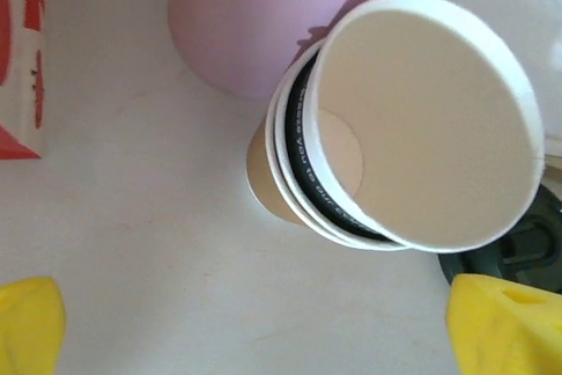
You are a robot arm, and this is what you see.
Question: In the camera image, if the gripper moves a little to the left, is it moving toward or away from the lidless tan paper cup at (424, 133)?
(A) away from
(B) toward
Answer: (A)

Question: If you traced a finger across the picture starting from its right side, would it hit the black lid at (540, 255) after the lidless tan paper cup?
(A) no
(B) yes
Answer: (A)

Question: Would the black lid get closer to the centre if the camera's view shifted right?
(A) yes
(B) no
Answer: (A)

